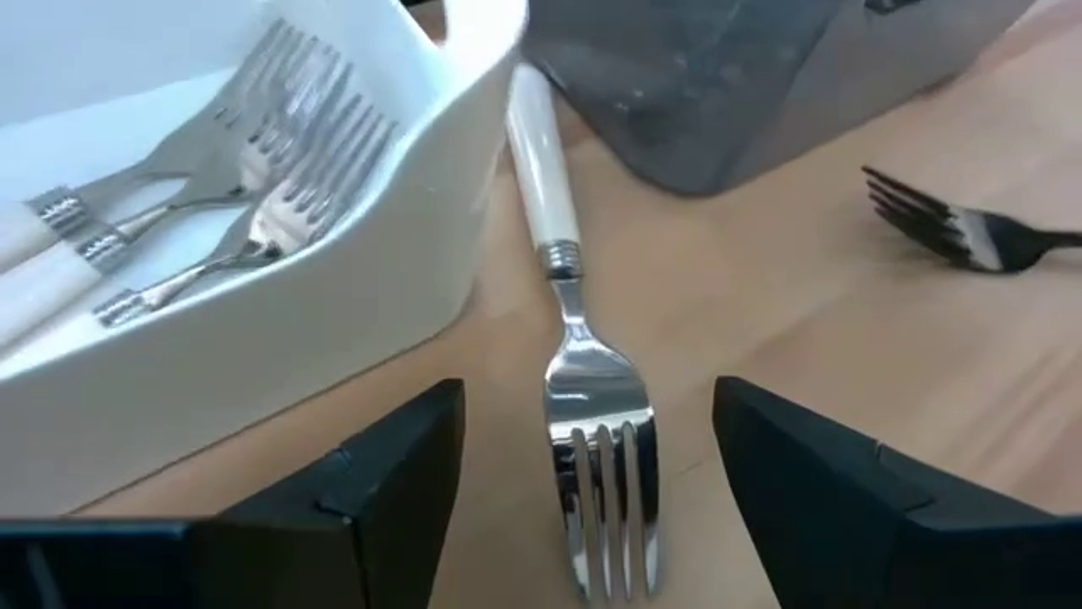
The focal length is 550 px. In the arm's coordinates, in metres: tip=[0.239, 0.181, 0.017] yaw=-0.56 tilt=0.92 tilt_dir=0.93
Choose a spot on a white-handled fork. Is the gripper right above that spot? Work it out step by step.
White-handled fork: pixel (572, 320)
Where the gripper would land: (579, 441)
Offset right in the image: about 0.000 m
Offset up in the image: about 0.036 m
Image right, in the arm's axes = (cos(yaw), sin(yaw)) = (cos(-0.56), sin(-0.56)) = (0.847, -0.531)
Image up, in the arm's axes = (-sin(yaw), cos(yaw)) = (0.531, 0.847)
Move = offset right * image right + offset up * image up = 0.000 * (0.847, -0.531) + 0.036 * (0.531, 0.847) = (0.019, 0.030) m
New position = tip + move = (0.239, 0.181) + (0.019, 0.030) = (0.258, 0.211) m
Distance to move = sqrt(0.019^2 + 0.030^2) = 0.036 m
Lined up (within 0.02 m)? 0.036 >= 0.02, so no
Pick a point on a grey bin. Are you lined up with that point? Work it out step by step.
Grey bin: pixel (743, 85)
Where the gripper would land: (579, 441)
Offset right in the image: about 0.043 m
Offset up in the image: about 0.090 m
Image right, in the arm's axes = (cos(yaw), sin(yaw)) = (cos(-0.56), sin(-0.56)) = (0.847, -0.531)
Image up, in the arm's axes = (-sin(yaw), cos(yaw)) = (0.531, 0.847)
Move = offset right * image right + offset up * image up = 0.043 * (0.847, -0.531) + 0.090 * (0.531, 0.847) = (0.084, 0.053) m
New position = tip + move = (0.239, 0.181) + (0.084, 0.053) = (0.323, 0.234) m
Distance to move = sqrt(0.084^2 + 0.053^2) = 0.099 m
Lined up (within 0.02 m)? 0.099 >= 0.02, so no
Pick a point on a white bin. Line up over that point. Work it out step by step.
White bin: pixel (338, 322)
Where the gripper would land: (579, 441)
Offset right in the image: about -0.054 m
Offset up in the image: about 0.018 m
Image right, in the arm's axes = (cos(yaw), sin(yaw)) = (cos(-0.56), sin(-0.56)) = (0.847, -0.531)
Image up, in the arm's axes = (-sin(yaw), cos(yaw)) = (0.531, 0.847)
Move = offset right * image right + offset up * image up = -0.054 * (0.847, -0.531) + 0.018 * (0.531, 0.847) = (-0.036, 0.044) m
New position = tip + move = (0.239, 0.181) + (-0.036, 0.044) = (0.203, 0.225) m
Distance to move = sqrt((-0.036)^2 + 0.044^2) = 0.057 m
Lined up before moving (within 0.02 m)? 0.057 >= 0.02, so no
